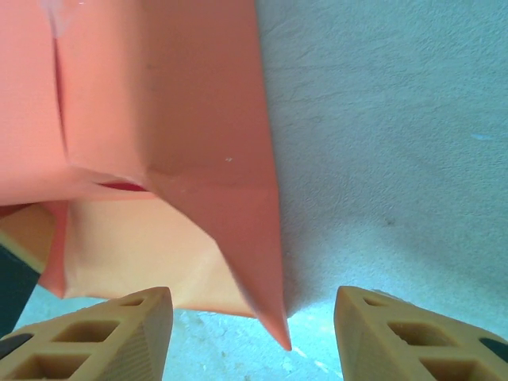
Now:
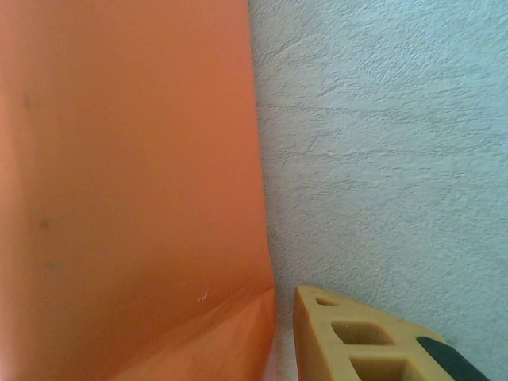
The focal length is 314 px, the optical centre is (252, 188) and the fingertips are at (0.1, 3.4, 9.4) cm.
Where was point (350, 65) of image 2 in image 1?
[318, 36]
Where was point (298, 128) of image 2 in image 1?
[284, 83]
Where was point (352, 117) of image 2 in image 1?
[320, 71]
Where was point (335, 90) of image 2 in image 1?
[308, 54]
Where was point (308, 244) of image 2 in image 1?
[293, 166]
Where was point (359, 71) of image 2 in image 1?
[323, 39]
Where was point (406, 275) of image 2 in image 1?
[360, 179]
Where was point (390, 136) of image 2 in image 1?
[345, 81]
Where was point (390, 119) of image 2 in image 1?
[345, 70]
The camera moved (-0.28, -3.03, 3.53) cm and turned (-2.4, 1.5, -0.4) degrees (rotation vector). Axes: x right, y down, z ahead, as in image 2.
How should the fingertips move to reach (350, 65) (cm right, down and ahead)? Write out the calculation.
In image 1: (318, 36)
Lens distortion: small
Corrected for the turn = (318, 36) rotated by (2.4, -1.5, 0.4) degrees = (312, 21)
Parallax in y = 21 - 65 = -44 px
Pixels from centre = 21 - 188 = -167 px
Depth = (focal length * move down - pixels from centre * move ahead) / parallax = (314 * (-3.03) - (-167) * 3.53) / (-44) = (-951.42 - (-589.51)) / (-44) = -361.91 / (-44) = 8.2 cm
Right of the camera = (x - centre x) * depth / focal length = (350 - 252) * 8.2 / 314 = 2.6 cm
Down from the camera = (y - centre y) * depth / focal length = (65 - 188) * 8.2 / 314 = -3.2 cm
Offset = (right, down, depth) - fingertips = (2.6, -3.2, 8.2) - (0.1, 3.4, 9.4) = (2.5, -6.6, -1.2) cm
Between the fingers? no
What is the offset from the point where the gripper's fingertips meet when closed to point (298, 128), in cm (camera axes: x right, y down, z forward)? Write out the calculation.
In image 1: (284, 83)
Lens distortion: small
Corrected for the turn = (284, 83) rotated by (2.4, -1.5, 0.4) degrees = (277, 69)
Parallax in y = 69 - 128 = -59 px
Pixels from centre = 69 - 188 = -119 px
Depth = (focal length * move down - pixels from centre * move ahead) / parallax = (314 * (-3.03) - (-119) * 3.53) / (-59) = (-951.42 - (-420.07)) / (-59) = -531.35 / (-59) = 9.0 cm
Right of the camera = (x - centre x) * depth / focal length = (298 - 252) * 9.0 / 314 = 1.3 cm
Down from the camera = (y - centre y) * depth / focal length = (128 - 188) * 9.0 / 314 = -1.7 cm
Offset = (right, down, depth) - fingertips = (1.3, -1.7, 9.0) - (0.1, 3.4, 9.4) = (1.2, -5.1, -0.4) cm
Between the fingers? no
